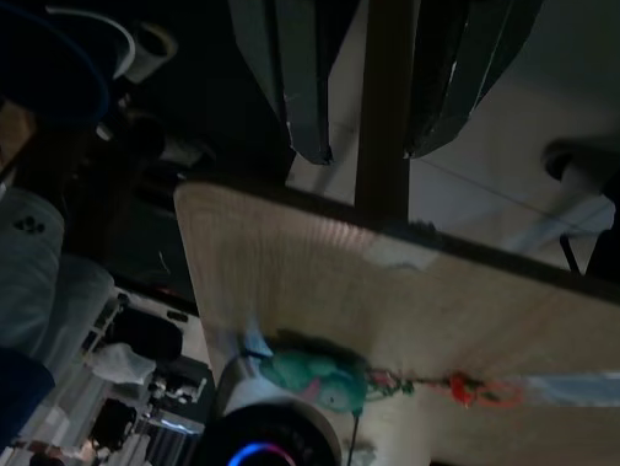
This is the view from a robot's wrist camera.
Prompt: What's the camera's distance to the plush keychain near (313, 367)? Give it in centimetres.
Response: Maybe 43.7 centimetres.

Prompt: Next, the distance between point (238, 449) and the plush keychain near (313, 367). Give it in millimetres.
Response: About 116 millimetres.

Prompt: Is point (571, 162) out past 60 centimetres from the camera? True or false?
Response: True.

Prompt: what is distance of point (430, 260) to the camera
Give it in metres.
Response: Approximately 0.281 metres.

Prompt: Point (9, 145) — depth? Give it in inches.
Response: The depth is 52.6 inches.

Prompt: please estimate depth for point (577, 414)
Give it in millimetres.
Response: Roughly 437 millimetres.

